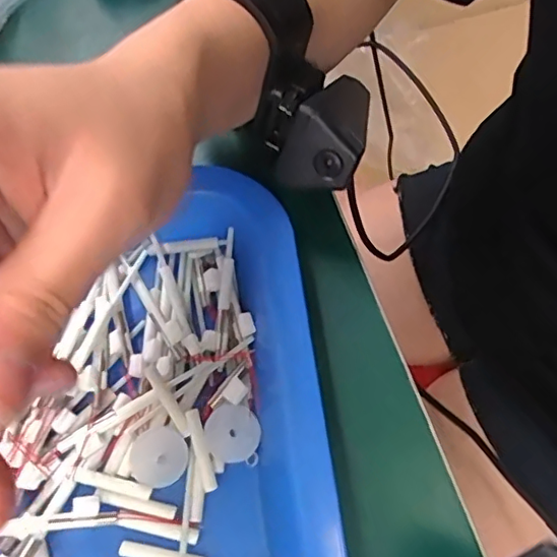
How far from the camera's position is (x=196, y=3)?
215mm

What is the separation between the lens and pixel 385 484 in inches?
9.35

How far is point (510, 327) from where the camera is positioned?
0.43m

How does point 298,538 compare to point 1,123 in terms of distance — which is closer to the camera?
point 1,123

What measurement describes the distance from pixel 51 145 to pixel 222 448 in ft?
0.44

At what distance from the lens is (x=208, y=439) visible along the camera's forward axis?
22.2 cm

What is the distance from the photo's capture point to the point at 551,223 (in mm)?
327

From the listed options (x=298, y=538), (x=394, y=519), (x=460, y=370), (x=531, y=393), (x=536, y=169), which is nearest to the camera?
(x=298, y=538)

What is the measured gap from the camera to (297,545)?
208mm

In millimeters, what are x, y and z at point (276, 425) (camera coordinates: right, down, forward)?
(-1, 57, 227)

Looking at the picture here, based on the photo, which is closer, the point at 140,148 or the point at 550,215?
the point at 140,148

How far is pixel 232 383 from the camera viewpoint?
22.7cm

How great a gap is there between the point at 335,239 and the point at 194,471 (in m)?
0.11

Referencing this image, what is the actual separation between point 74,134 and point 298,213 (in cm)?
13.1

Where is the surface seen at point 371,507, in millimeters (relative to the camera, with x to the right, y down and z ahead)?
(37, 92, 234)

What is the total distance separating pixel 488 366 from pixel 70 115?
42.0cm

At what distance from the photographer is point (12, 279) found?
0.13 meters

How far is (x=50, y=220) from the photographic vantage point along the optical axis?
5.25 inches

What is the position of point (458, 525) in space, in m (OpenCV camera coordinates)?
(0.069, 0.094, 0.223)

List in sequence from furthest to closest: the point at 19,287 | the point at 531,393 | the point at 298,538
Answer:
the point at 531,393 → the point at 298,538 → the point at 19,287

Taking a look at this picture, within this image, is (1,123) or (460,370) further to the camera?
(460,370)

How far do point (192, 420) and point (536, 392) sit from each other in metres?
0.33

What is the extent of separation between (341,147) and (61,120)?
0.12 metres
